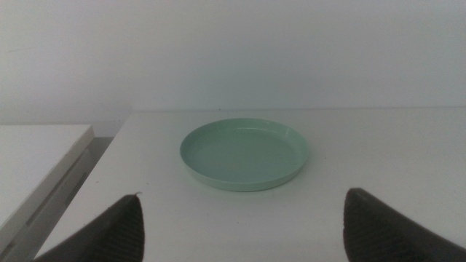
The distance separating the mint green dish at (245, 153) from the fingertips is 366mm.
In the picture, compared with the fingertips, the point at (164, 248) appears lower.
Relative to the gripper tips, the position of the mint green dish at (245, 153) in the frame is higher.
